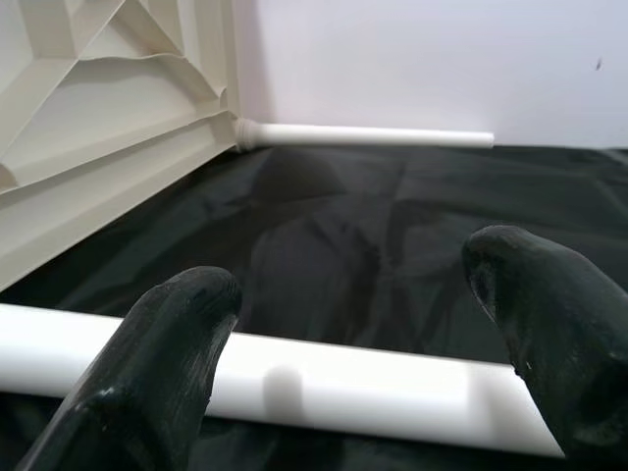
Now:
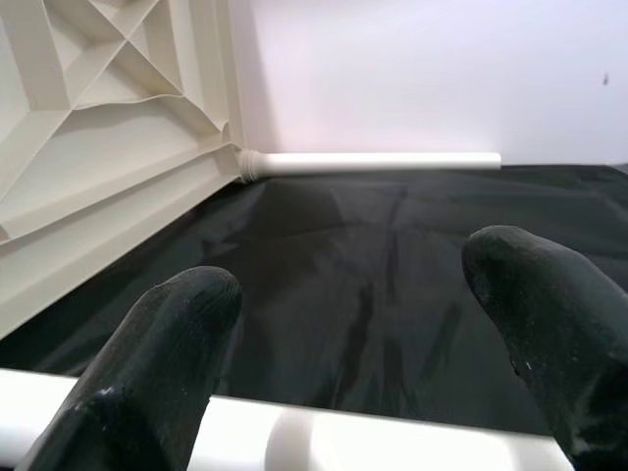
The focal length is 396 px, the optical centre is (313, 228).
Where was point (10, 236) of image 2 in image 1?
[18, 184]
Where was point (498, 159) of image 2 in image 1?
[491, 139]
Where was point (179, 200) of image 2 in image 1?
[176, 164]
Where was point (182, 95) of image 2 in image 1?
[182, 56]
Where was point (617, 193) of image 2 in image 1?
[604, 175]
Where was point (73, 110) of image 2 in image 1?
[79, 60]
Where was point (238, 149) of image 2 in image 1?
[235, 117]
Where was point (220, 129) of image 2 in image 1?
[218, 94]
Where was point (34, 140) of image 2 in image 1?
[39, 89]
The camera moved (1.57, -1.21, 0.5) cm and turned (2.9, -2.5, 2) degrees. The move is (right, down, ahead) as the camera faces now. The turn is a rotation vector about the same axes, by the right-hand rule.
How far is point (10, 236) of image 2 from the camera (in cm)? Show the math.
In image 1: (18, 184)
Lens distortion: small
With the camera's turn undone = (18, 184) rotated by (-2.9, 2.5, -2) degrees = (44, 215)
Disparity in x = 44 - 10 = 34 px
Pixels from centre = 44 - 313 = -269 px
Depth = (focal length × move right - pixels from centre × move ahead) / disparity = (396 × 1.57 - (-269) × 0.5) / 34 = (621.72 - (-134.5)) / 34 = 756.22 / 34 = 22.2 cm
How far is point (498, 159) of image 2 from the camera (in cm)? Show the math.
In image 1: (491, 139)
Lens distortion: small
With the camera's turn undone = (491, 139) rotated by (-2.9, 2.5, -2) degrees = (507, 152)
Disparity in x = 507 - 498 = 9 px, too small to triangulate
Estimated depth ≈ 55.3 cm
